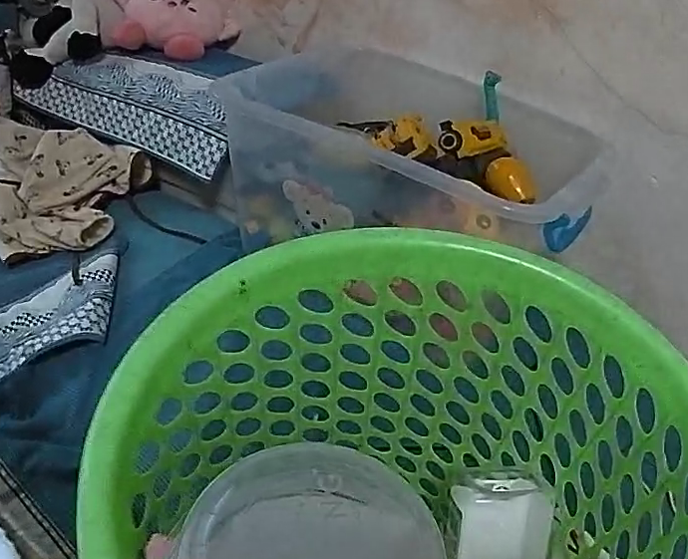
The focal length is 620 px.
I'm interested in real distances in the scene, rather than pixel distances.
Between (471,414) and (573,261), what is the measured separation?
58.5 centimetres

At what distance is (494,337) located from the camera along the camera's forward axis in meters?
0.315

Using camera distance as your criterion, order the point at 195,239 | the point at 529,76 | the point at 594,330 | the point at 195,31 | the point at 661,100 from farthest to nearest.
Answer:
1. the point at 195,31
2. the point at 195,239
3. the point at 529,76
4. the point at 661,100
5. the point at 594,330

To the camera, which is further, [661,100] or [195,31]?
[195,31]

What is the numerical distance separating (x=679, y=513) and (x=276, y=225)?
62.5 cm

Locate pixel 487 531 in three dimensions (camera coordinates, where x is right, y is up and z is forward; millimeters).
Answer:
(79, -132, 304)

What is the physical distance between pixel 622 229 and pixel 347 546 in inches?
31.15

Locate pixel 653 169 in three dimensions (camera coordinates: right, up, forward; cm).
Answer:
(40.4, 16.6, 73.6)

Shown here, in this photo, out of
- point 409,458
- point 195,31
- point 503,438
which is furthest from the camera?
point 195,31

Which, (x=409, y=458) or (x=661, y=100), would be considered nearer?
(x=409, y=458)

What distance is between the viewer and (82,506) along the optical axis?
0.573 ft

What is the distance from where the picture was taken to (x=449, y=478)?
379mm

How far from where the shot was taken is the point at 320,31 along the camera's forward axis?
3.129 ft

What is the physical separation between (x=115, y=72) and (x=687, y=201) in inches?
35.56

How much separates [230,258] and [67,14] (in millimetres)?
618

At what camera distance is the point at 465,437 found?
1.180 ft

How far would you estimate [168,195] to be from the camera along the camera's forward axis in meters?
0.977

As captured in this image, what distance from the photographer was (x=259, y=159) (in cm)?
75.1

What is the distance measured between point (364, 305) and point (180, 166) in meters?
0.666

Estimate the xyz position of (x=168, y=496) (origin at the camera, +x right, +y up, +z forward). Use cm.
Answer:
(-7.4, -8.9, 23.9)

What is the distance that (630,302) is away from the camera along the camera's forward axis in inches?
32.49

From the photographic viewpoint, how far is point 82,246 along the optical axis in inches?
32.52
